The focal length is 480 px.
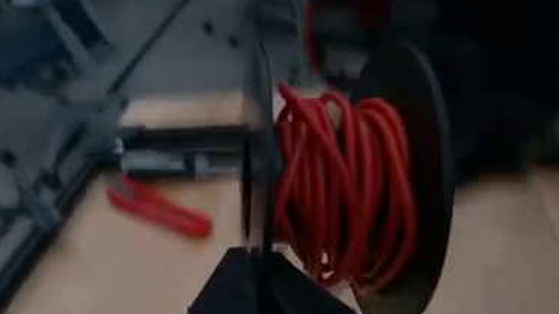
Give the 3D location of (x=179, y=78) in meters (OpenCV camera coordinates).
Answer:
(-0.561, -0.436, 2.662)

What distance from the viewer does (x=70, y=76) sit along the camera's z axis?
1.879 m

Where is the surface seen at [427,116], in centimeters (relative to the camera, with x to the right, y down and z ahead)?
(3.2, -0.8, 11.0)

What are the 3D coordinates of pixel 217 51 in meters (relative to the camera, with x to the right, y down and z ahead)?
(-0.377, -0.631, 2.917)

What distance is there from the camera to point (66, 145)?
2.100m

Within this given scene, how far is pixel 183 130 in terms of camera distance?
0.594m

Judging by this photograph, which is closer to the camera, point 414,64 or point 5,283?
point 414,64

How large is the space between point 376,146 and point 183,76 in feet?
8.727

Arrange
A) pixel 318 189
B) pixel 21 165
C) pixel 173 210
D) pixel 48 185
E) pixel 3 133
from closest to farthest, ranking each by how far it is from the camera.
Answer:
pixel 318 189 → pixel 173 210 → pixel 48 185 → pixel 21 165 → pixel 3 133

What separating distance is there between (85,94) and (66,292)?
2.431 meters

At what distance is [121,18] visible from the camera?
3686mm

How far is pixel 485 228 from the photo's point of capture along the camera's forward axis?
1.417 ft

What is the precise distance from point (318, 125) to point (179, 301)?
12.67 inches

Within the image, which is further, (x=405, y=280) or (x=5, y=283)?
(x=5, y=283)

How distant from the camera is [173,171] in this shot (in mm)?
524

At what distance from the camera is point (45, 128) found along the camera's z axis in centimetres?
235.0

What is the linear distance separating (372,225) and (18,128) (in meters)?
2.672

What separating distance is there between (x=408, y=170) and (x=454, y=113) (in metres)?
0.118

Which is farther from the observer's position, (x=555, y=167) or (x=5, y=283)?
(x=555, y=167)

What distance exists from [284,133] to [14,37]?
7.058 ft

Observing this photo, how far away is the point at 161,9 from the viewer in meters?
3.729

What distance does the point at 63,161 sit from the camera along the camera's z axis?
6.686ft

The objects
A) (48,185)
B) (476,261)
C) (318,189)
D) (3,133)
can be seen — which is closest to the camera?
(318,189)
